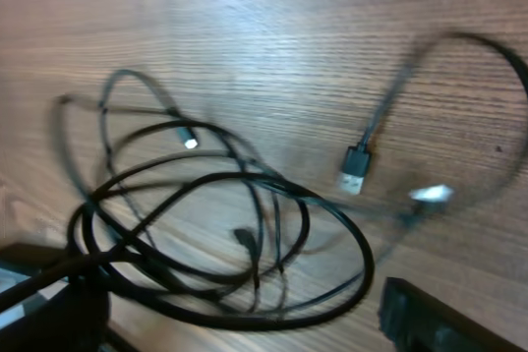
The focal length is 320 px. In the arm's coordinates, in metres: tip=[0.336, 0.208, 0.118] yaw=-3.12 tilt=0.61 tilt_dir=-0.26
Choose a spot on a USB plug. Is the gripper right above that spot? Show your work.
USB plug: at (355, 166)
Spot straight below the gripper: (365, 187)
Gap right in the image: about -0.007 m
Gap up in the image: about 0.013 m
Image right, in the arm's axes = (cos(yaw), sin(yaw)) = (cos(-3.12), sin(-3.12)) = (-1.000, -0.022)
Image up, in the arm's axes = (-sin(yaw), cos(yaw)) = (0.022, -1.000)
Move = gap right * image right + gap up * image up = -0.007 * (-1.000, -0.022) + 0.013 * (0.022, -1.000) = (0.007, -0.013) m
Goal = tip + move = (0.336, 0.208) + (0.007, -0.013) = (0.343, 0.195) m
Length of the move = sqrt(0.007^2 + (-0.013)^2) = 0.015 m
Lined up (within 0.02 m)? 0.015 < 0.02, so yes
